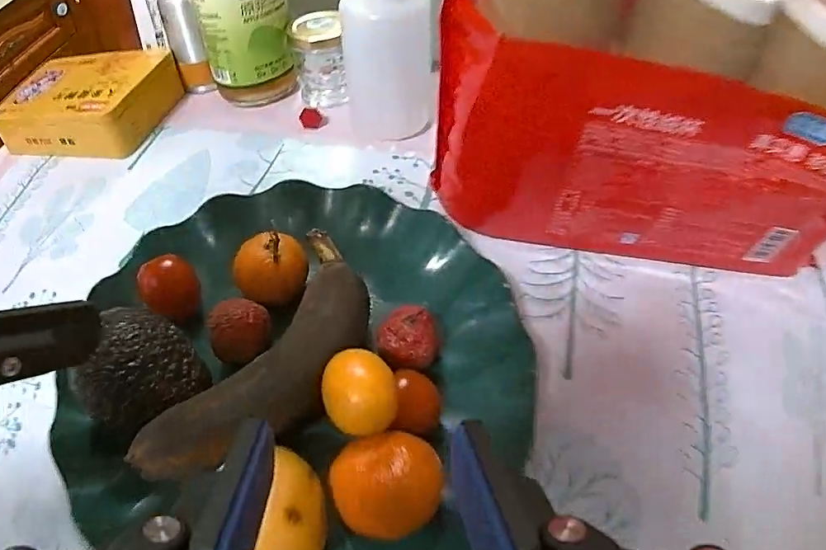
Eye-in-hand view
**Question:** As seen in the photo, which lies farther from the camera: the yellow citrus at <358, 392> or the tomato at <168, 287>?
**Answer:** The tomato is further.

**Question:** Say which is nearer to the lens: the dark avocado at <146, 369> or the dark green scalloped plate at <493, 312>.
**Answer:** I'd say the dark avocado.

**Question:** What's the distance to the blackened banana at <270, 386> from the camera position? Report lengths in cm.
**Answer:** The blackened banana at <270, 386> sits about 19.9 cm away.

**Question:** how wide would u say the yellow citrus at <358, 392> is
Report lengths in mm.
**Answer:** Maybe 30 mm.

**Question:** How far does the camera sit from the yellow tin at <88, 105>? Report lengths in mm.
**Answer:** It's about 339 mm away.

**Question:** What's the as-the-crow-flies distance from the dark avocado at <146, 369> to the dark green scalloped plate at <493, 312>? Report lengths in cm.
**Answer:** Somewhere around 16.1 cm.

